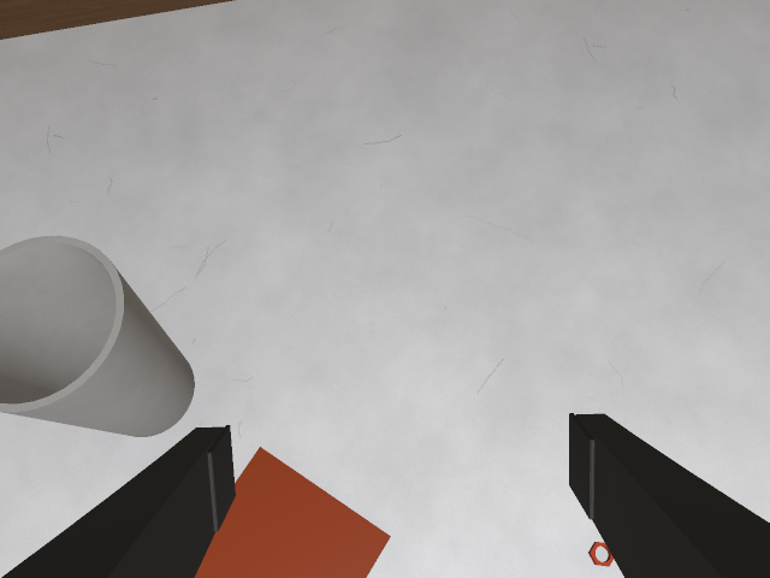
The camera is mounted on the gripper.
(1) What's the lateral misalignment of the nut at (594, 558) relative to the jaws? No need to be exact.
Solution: Right 9 centimetres.
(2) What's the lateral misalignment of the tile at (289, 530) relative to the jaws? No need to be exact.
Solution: Left 5 centimetres.
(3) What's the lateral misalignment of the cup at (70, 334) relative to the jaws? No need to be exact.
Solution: Left 15 centimetres.
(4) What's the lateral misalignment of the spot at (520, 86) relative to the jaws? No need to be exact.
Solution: Right 8 centimetres.
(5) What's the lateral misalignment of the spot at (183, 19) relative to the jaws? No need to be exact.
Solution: Left 14 centimetres.
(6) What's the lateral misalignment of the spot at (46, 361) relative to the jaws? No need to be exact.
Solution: Left 16 centimetres.
